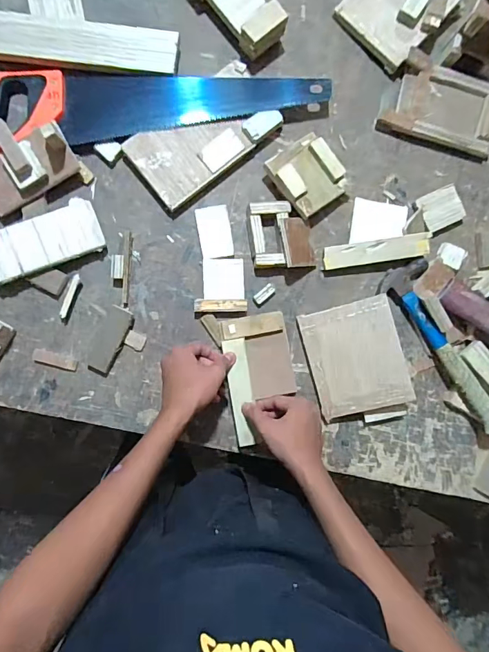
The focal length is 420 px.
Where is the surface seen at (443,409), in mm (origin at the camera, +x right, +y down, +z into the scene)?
(308, 132, 673)

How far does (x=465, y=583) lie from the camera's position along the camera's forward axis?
153.2cm

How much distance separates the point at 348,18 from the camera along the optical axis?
0.67 meters

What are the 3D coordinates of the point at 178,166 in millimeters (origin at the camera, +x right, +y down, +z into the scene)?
(-98, -235, 629)

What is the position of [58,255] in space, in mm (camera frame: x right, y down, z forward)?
(-266, -100, 593)

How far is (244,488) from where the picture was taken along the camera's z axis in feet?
1.73

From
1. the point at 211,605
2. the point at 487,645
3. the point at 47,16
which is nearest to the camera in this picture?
the point at 211,605

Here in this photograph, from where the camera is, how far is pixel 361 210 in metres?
0.68

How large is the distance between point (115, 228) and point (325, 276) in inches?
12.93

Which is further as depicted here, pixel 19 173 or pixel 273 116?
pixel 273 116

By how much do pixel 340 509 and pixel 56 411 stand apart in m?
0.42

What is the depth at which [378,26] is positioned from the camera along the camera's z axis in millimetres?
668

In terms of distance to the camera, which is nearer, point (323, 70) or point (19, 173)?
point (19, 173)

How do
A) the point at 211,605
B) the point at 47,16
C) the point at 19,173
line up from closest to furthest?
the point at 211,605, the point at 19,173, the point at 47,16

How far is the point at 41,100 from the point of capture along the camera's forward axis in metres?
0.60

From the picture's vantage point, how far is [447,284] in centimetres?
66.3

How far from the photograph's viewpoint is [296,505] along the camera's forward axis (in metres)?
0.52

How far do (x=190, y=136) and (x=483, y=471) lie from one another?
0.68 metres

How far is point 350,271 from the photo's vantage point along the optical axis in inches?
26.14

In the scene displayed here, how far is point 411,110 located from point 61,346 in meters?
0.65

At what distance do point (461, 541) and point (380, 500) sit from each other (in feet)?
1.05
